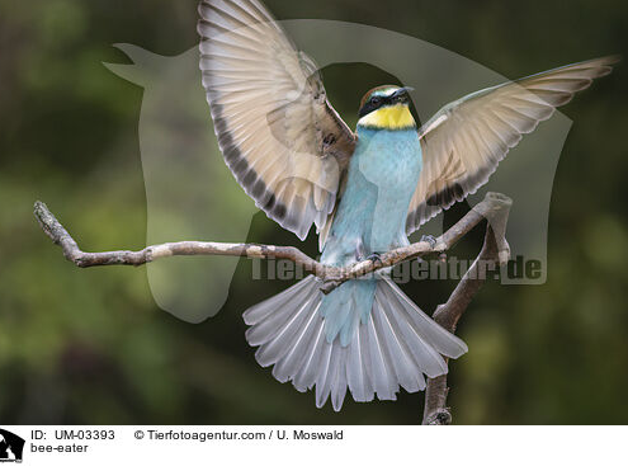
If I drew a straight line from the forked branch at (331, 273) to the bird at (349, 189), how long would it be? approx 14.3 centimeters
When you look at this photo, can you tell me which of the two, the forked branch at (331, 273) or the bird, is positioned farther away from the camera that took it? The bird lies farther out.
